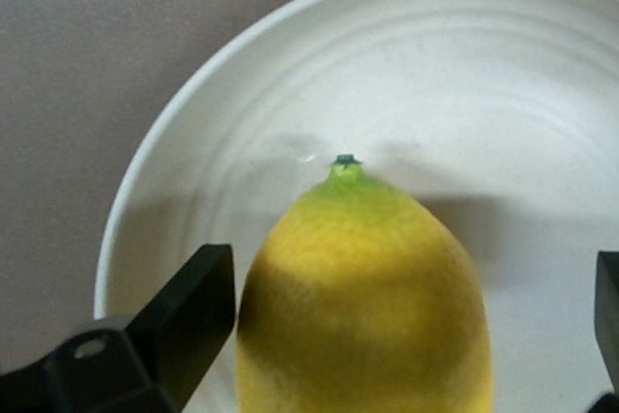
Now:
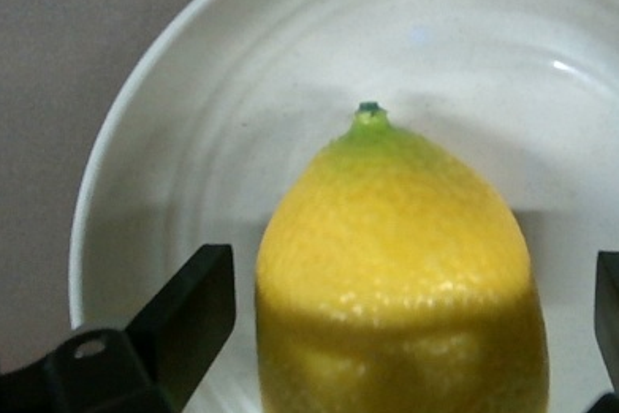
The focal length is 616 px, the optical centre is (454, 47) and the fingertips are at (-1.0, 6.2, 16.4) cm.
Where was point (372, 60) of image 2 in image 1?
[369, 105]
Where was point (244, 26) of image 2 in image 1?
[255, 76]
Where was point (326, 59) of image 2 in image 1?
[327, 104]
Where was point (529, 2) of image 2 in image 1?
[509, 54]
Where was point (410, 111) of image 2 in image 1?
[390, 157]
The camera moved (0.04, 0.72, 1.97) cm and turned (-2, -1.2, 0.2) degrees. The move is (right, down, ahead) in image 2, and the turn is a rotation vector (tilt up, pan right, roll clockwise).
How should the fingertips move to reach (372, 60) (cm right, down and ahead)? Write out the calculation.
Match in image 1: (369, 105)
Lens distortion: small
With the camera's turn undone = (369, 105) rotated by (2, 1.2, -0.2) degrees = (382, 84)
Disparity in y = 84 - 60 = 24 px
Pixels from centre = 84 - 47 = 37 px
Depth = (focal length * move down - pixels from centre * move ahead) / disparity = (616 * 0.72 - 37 * 1.97) / 24 = (443.52 - 72.89) / 24 = 370.63 / 24 = 15.4 cm
Right of the camera = (x - centre x) * depth / focal length = (372 - 454) * 15.4 / 616 = -2.0 cm
Down from the camera = (y - centre y) * depth / focal length = (60 - 47) * 15.4 / 616 = 0.3 cm
Offset = (right, down, depth) - fingertips = (-2.0, 0.3, 15.4) - (-1.0, 6.2, 16.4) = (-1.0, -5.9, -1.0) cm
Between the fingers? no
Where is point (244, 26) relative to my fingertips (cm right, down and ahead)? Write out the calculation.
Match in image 1: (255, 76)
Lens distortion: small
With the camera's turn undone = (255, 76) rotated by (2, 1.2, -0.2) degrees = (269, 55)
Disparity in y = 55 - 26 = 29 px
Pixels from centre = 55 - 47 = 8 px
Depth = (focal length * move down - pixels from centre * move ahead) / disparity = (616 * 0.72 - 8 * 1.97) / 29 = (443.52 - 15.76) / 29 = 427.76 / 29 = 14.8 cm
Right of the camera = (x - centre x) * depth / focal length = (244 - 454) * 14.8 / 616 = -5.0 cm
Down from the camera = (y - centre y) * depth / focal length = (26 - 47) * 14.8 / 616 = -0.5 cm
Offset = (right, down, depth) - fingertips = (-5.0, -0.5, 14.8) - (-1.0, 6.2, 16.4) = (-4.0, -6.7, -1.6) cm
Between the fingers? no
